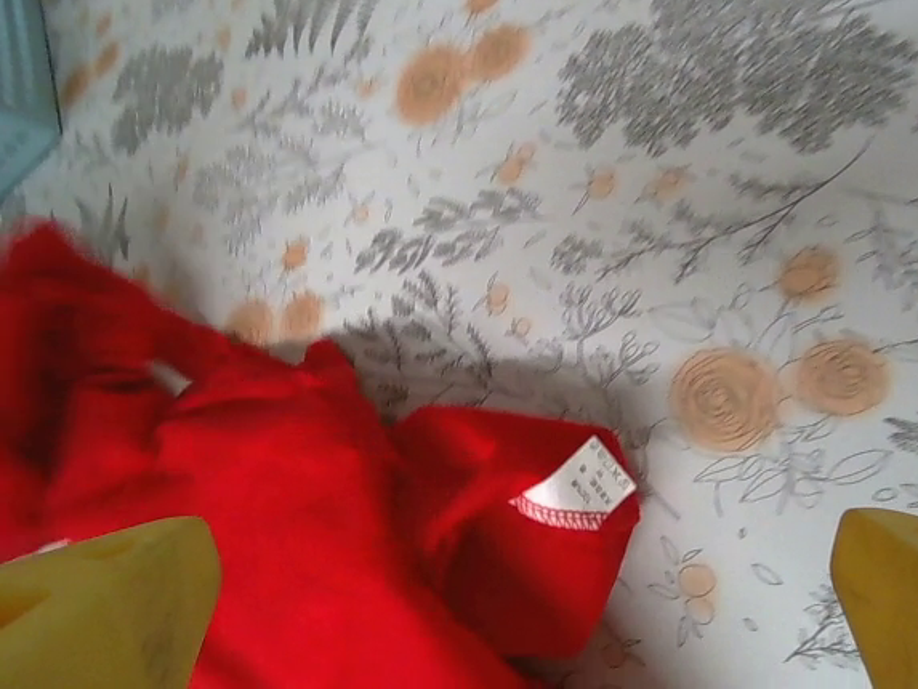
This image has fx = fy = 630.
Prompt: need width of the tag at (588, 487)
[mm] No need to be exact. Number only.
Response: 33

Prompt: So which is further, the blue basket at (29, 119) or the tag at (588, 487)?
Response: blue basket

